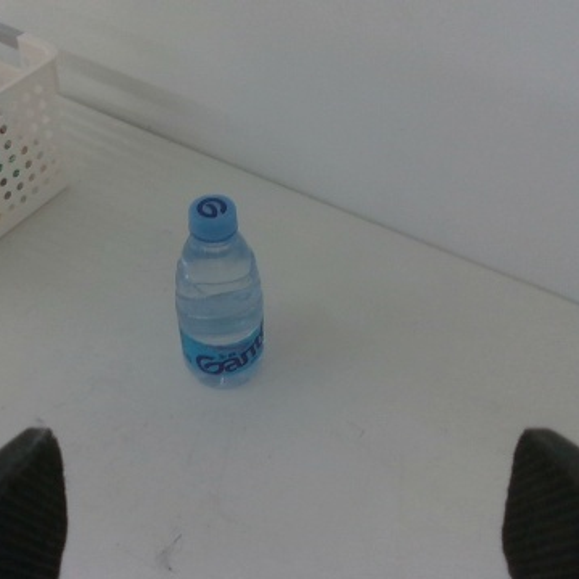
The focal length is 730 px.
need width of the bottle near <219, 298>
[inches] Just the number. 2.3
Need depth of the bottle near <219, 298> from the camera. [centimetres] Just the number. 50.1
